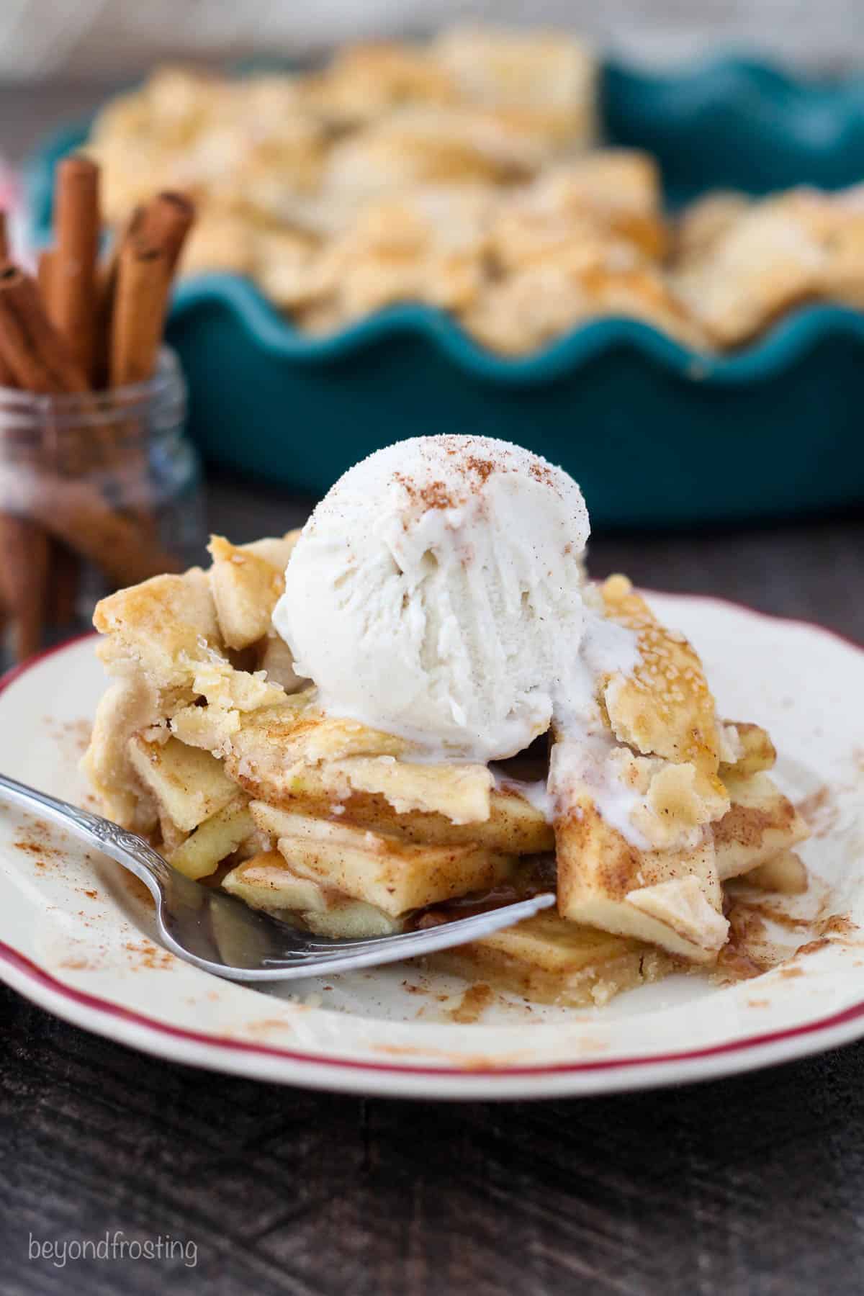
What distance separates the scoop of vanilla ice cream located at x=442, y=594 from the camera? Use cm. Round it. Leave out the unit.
41
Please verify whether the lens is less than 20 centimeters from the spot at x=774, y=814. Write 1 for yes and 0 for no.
0
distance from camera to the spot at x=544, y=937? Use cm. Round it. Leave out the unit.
40
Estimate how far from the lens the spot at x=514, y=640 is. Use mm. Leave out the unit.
415
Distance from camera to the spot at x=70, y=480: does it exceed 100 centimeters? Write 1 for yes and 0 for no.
0
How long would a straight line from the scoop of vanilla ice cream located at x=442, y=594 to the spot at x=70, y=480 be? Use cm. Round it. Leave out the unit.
21
